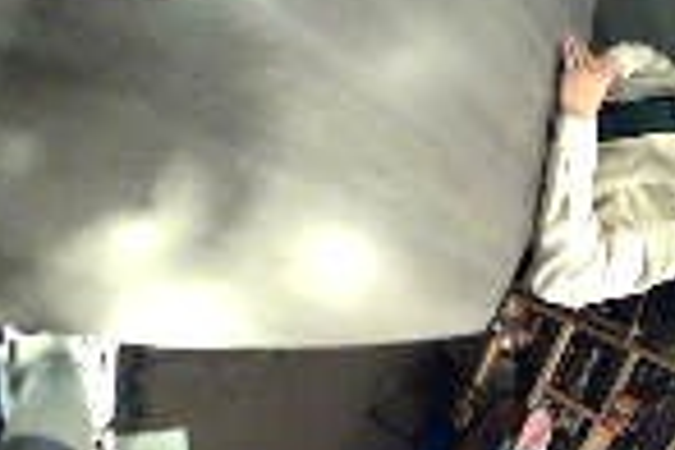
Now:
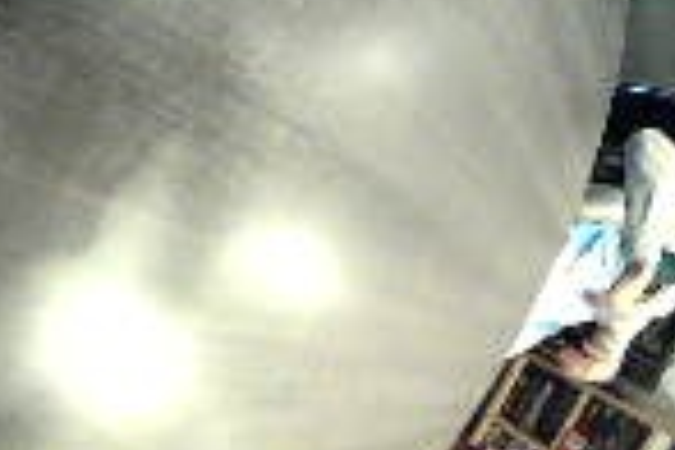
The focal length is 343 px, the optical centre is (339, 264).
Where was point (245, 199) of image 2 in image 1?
[360, 45]
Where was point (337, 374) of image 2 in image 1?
[406, 164]
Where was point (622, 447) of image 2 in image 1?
[671, 410]
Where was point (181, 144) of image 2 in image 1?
[335, 17]
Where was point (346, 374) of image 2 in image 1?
[412, 167]
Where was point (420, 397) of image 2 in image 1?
[463, 220]
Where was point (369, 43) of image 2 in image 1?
out of view
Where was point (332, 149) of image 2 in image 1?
[396, 31]
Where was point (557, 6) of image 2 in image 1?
out of view
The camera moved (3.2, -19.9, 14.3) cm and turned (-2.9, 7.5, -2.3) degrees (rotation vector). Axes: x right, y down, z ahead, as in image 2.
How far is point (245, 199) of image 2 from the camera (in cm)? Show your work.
In image 1: (360, 45)
Lens distortion: too large to triangulate
Estimated depth: about 14.6 cm
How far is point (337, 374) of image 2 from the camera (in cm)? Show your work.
In image 1: (406, 164)
Lens distortion: small
With the camera's turn undone = (406, 164) rotated by (2.9, -7.5, 2.3) degrees = (365, 149)
Disparity in y = 149 - 374 = -225 px
Pixels from centre = 149 - 264 = -115 px
Depth = (focal length * move down - pixels from centre * move ahead) / disparity = (343 * (-19.9) - (-115) * 14.3) / (-225) = (-6825.7 - (-1644.5)) / (-225) = -5181.2 / (-225) = 23.0 cm
